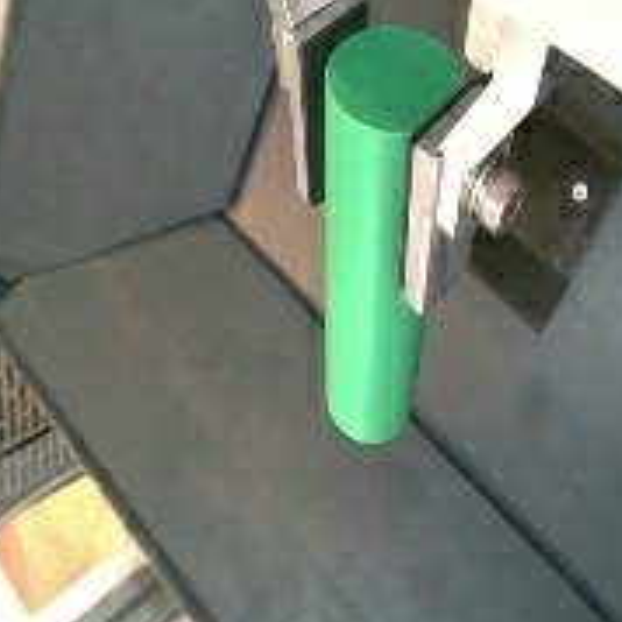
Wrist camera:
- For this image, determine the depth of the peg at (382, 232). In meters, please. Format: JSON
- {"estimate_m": 0.132}
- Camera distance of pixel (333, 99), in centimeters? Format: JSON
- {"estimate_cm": 12.0}
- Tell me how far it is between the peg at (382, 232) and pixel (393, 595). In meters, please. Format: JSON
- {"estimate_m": 0.347}
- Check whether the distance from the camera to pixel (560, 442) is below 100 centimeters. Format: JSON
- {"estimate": true}
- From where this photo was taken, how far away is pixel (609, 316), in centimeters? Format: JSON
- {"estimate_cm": 38.4}
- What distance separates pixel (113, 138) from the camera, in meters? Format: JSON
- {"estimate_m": 0.512}
